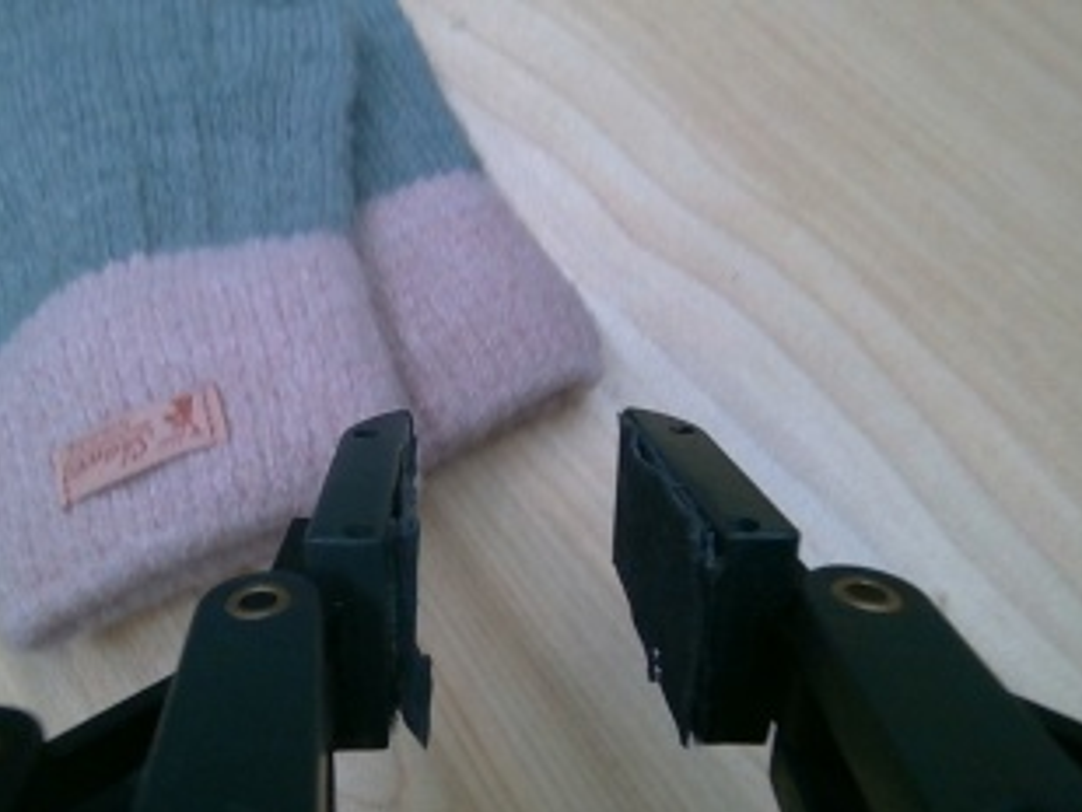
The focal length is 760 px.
Tell me how far into the scene the small orange label sits, measured from the camera. Reply in plain English.
Looks like 13.2 centimeters.
Tell me how far into the scene the pink cuffs sits, measured from the camera. Reply in plain English.
Looks like 14.4 centimeters.
Tell me the distance between the pink cuffs at x=183, y=264 and the small orange label at x=138, y=442. Reply in plain English.
Straight line: 3.6 centimeters.
What's your best estimate of how long the small orange label is? Reply in plain English.
close to 3.1 centimeters
